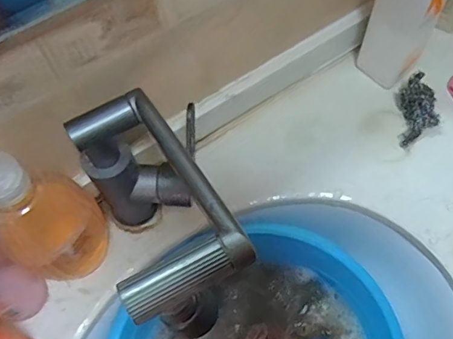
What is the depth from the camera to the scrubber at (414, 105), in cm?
56.0
